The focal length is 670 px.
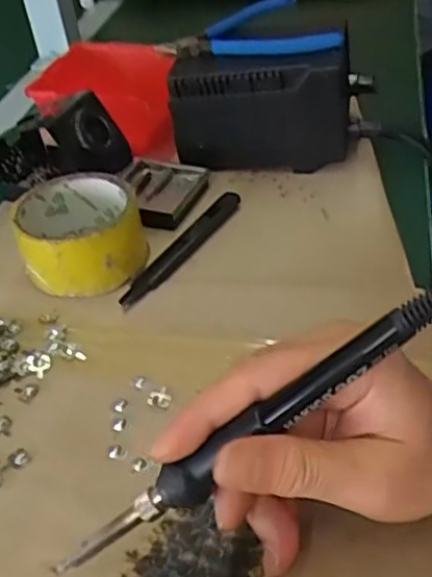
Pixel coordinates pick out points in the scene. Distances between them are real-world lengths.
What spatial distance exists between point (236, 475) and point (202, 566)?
0.093m

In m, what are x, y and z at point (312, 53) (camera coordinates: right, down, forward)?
(0.075, -0.182, 0.519)

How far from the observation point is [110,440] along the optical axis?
0.363 m

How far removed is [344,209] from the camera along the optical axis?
0.509 meters

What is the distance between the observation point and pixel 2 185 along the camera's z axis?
55.8cm

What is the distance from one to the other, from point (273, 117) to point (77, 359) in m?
0.242

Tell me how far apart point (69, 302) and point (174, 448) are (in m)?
0.221

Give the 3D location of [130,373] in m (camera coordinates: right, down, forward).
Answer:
(-0.051, 0.051, 0.400)

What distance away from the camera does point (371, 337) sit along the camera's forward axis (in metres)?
0.242

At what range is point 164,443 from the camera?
0.839 feet

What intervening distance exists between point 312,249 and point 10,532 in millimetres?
266

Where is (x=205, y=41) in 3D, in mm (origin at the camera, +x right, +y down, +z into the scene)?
(-8, -202, 552)

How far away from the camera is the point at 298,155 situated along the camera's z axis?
543 millimetres

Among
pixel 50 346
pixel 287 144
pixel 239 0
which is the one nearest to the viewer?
pixel 50 346

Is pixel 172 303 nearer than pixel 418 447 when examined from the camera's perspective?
No

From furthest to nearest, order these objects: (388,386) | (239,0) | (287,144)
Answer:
1. (239,0)
2. (287,144)
3. (388,386)

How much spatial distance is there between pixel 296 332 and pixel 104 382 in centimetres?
12.1

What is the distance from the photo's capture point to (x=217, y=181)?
562mm

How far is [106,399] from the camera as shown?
387 mm

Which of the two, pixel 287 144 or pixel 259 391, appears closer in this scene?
pixel 259 391

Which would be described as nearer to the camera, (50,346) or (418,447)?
(418,447)

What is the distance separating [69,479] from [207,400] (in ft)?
0.428

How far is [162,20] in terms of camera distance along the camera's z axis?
985 mm
